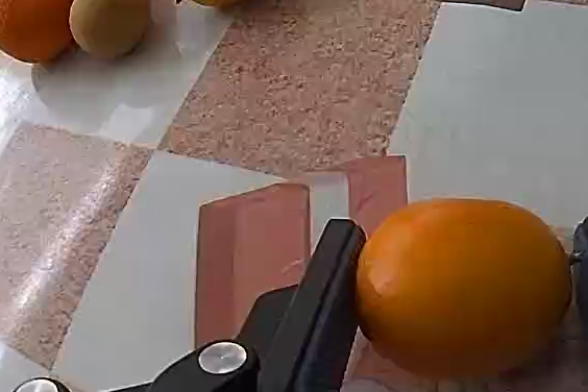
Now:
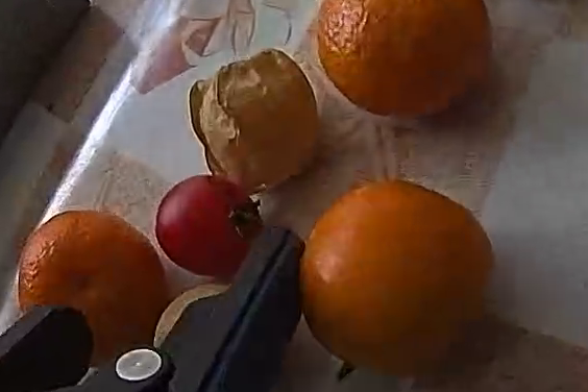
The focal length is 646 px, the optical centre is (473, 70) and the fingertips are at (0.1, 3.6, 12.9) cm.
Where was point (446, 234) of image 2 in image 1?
out of view
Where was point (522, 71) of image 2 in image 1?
out of view
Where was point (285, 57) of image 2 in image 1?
out of view
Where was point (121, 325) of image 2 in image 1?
[51, 7]
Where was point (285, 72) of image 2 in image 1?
out of view
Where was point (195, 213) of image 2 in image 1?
out of view
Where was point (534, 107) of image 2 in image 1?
out of view
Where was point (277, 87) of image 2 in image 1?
out of view
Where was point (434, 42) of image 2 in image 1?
out of view
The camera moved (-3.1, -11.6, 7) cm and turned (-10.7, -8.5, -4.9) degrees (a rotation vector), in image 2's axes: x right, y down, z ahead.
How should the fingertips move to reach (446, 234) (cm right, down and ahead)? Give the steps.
Same point in image 1: out of view, so can't triangulate
Estimated depth ~ 10.6 cm
Right of the camera = (x - centre x) * depth / focal length = (446 - 473) * 10.6 / 646 = -0.4 cm
Down from the camera = (y - centre y) * depth / focal length = (234 - 70) * 10.6 / 646 = 2.7 cm
Offset = (right, down, depth) - fingertips = (-0.4, 2.7, 10.6) - (0.1, 3.6, 12.9) = (-0.5, -0.9, -2.3) cm
Is that point where the fingertips would close? maybe
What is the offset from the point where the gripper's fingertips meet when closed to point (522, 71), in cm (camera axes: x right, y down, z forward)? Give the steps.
Same point in image 1: out of view, so can't triangulate
Estimated depth ~ 15.0 cm
Right of the camera = (x - centre x) * depth / focal length = (522 - 473) * 15.0 / 646 = 1.1 cm
Down from the camera = (y - centre y) * depth / focal length = (71 - 70) * 15.0 / 646 = 0.0 cm
Offset = (right, down, depth) - fingertips = (1.1, 0.0, 15.0) - (0.1, 3.6, 12.9) = (1.0, -3.6, 2.1) cm
Is that point where the fingertips would close? no
